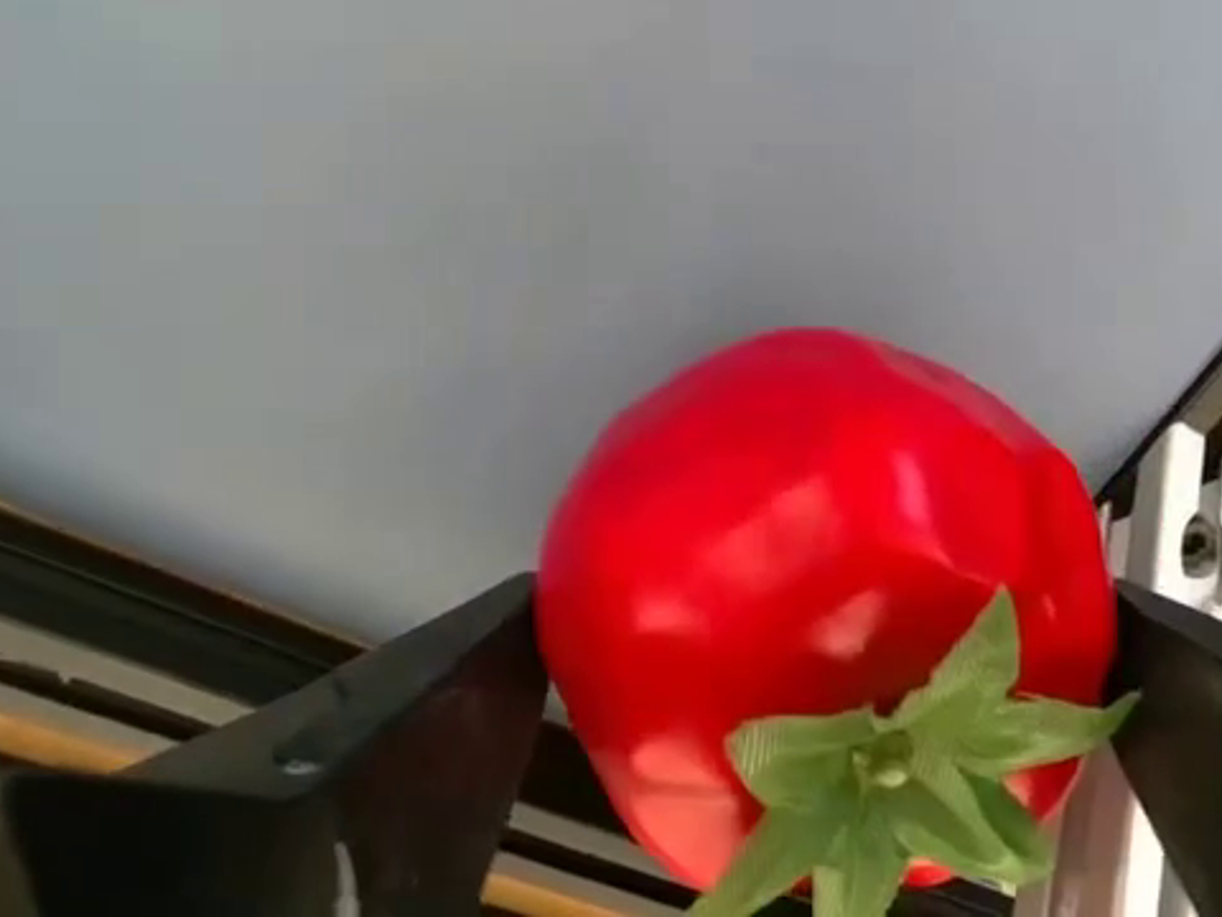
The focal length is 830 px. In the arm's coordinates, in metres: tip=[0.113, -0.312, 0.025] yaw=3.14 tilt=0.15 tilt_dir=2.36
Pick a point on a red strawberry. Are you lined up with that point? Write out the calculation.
Red strawberry: at (826, 599)
Going straight down, the gripper lands at: (793, 612)
Gap right in the image ≈ -0.002 m
Gap up in the image ≈ 0.020 m
Image right, in the arm's axes = (cos(yaw), sin(yaw)) = (cos(3.14), sin(3.14)) = (-1.000, 0.002)
Image up, in the arm's axes = (-sin(yaw), cos(yaw)) = (-0.002, -1.000)
Move = gap right × image right + gap up × image up = -0.002 × (-1.000, 0.002) + 0.020 × (-0.002, -1.000) = (0.002, -0.020) m
Goal = tip + move = (0.113, -0.312) + (0.002, -0.020) = (0.115, -0.332) m
Distance to move = √(0.002² + (-0.020)²) = 0.02010 m
Lined up (within 0.02 m)? 0.02010 ≥ 0.02, so no
